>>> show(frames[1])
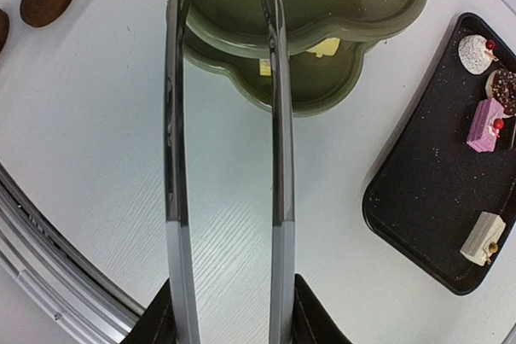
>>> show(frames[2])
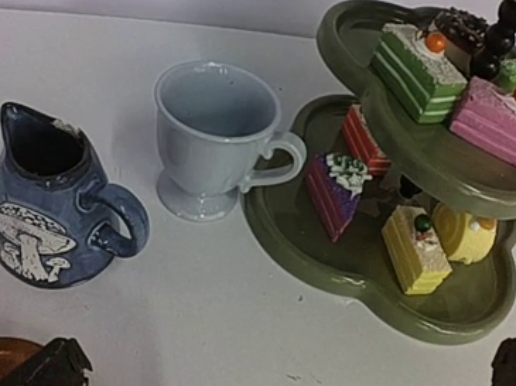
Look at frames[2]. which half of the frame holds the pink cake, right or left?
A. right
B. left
A
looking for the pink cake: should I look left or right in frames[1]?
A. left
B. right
B
